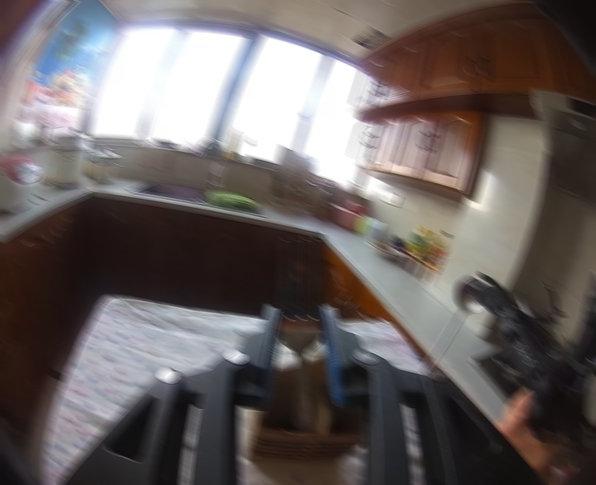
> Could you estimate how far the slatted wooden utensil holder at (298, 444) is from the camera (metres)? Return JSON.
{"value_m": 0.19}
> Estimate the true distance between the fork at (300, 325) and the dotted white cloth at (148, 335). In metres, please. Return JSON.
{"value_m": 0.39}
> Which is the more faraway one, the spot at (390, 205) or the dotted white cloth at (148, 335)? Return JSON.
{"value": "spot at (390, 205)"}
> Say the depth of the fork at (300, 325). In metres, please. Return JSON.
{"value_m": 0.12}
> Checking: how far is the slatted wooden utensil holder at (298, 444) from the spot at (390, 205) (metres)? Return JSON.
{"value_m": 1.66}
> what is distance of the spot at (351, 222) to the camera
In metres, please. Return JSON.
{"value_m": 1.60}
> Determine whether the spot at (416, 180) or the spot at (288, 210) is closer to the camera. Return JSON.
{"value": "spot at (416, 180)"}
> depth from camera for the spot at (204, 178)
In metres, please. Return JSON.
{"value_m": 1.45}
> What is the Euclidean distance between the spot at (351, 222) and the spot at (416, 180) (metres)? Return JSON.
{"value_m": 0.62}
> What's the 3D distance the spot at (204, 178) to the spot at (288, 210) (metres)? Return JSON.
{"value_m": 0.65}
